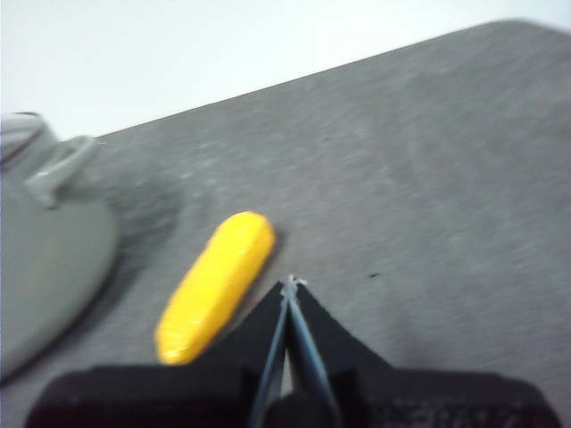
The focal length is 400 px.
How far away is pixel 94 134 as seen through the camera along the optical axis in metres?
0.752

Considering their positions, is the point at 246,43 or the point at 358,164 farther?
the point at 246,43

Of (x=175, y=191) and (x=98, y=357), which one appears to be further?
(x=175, y=191)

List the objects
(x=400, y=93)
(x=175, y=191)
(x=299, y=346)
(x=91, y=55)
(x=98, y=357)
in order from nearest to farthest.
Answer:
(x=299, y=346), (x=98, y=357), (x=175, y=191), (x=400, y=93), (x=91, y=55)

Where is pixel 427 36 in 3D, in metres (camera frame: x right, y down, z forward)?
(0.229, -0.300, 0.685)

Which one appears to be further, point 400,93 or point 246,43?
point 246,43

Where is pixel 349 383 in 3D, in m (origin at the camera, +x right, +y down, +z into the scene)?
(0.008, 0.026, 0.060)

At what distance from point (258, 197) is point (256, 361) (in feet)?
1.126

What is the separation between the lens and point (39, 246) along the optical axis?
284 millimetres

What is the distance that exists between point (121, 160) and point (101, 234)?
31.2 centimetres

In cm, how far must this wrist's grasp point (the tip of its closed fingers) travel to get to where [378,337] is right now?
14.0

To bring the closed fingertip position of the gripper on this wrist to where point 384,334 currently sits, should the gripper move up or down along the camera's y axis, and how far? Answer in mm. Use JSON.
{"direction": "down", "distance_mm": 45}

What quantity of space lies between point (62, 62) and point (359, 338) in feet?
2.245

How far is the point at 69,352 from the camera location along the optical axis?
1.005 ft

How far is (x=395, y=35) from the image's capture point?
68.1 cm

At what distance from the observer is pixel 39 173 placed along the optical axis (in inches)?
11.18

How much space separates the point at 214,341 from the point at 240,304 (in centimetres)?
3.3

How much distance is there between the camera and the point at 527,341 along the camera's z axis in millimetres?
218

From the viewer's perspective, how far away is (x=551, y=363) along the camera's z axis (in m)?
0.205

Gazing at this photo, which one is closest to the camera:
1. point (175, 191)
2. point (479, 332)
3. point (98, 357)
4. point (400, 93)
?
point (479, 332)

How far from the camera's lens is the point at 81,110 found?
72.3 centimetres

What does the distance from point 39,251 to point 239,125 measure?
37.4cm

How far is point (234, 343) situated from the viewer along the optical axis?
8.7 cm

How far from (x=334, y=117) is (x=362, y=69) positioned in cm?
17.9

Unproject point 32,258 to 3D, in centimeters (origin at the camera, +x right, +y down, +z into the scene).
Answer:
(-18.0, 3.2, 28.0)

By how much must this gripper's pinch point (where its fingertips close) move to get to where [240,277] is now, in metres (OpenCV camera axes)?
(-0.039, 0.018, 0.173)

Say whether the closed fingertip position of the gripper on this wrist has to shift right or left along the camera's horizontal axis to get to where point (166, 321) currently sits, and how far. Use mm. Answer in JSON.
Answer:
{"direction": "left", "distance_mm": 85}
